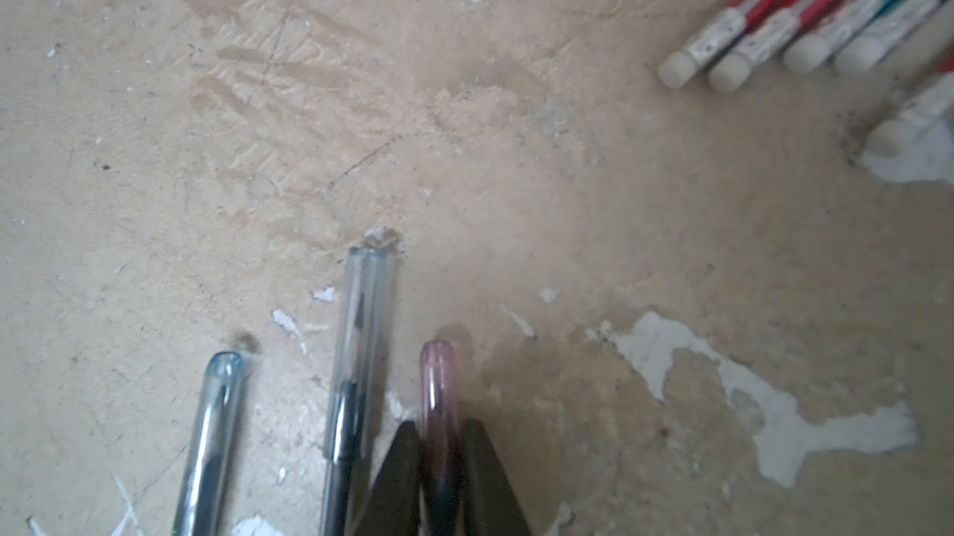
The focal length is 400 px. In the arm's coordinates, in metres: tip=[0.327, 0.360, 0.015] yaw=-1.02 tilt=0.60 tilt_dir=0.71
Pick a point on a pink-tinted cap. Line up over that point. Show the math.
Pink-tinted cap: pixel (436, 374)
Going straight down, the gripper lands at: (440, 446)
Offset right in the picture ~ -0.001 m
Offset up in the picture ~ 0.015 m
Picture right, in the arm's axes = (cos(yaw), sin(yaw)) = (cos(-1.02), sin(-1.02)) = (0.523, -0.852)
Picture up, in the arm's axes = (-sin(yaw), cos(yaw)) = (0.852, 0.523)
Move = offset right * picture right + offset up * picture up = -0.001 * (0.523, -0.852) + 0.015 * (0.852, 0.523) = (0.012, 0.009) m
New position = tip + move = (0.327, 0.360) + (0.012, 0.009) = (0.339, 0.369) m
Distance to move = sqrt(0.012**2 + 0.009**2) = 0.015 m
Lined up before moving (within 0.02 m)? 0.015 < 0.02, so yes
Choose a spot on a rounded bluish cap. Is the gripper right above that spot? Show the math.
Rounded bluish cap: pixel (218, 405)
Going straight down, the gripper lands at: (440, 446)
Offset right in the picture ~ -0.057 m
Offset up in the picture ~ 0.007 m
Picture right, in the arm's axes = (cos(yaw), sin(yaw)) = (cos(-1.02), sin(-1.02)) = (0.523, -0.852)
Picture up, in the arm's axes = (-sin(yaw), cos(yaw)) = (0.852, 0.523)
Move = offset right * picture right + offset up * picture up = -0.057 * (0.523, -0.852) + 0.007 * (0.852, 0.523) = (-0.024, 0.052) m
New position = tip + move = (0.327, 0.360) + (-0.024, 0.052) = (0.303, 0.412) m
Distance to move = sqrt((-0.024)**2 + 0.052**2) = 0.057 m
Lined up (within 0.02 m)? 0.057 >= 0.02, so no
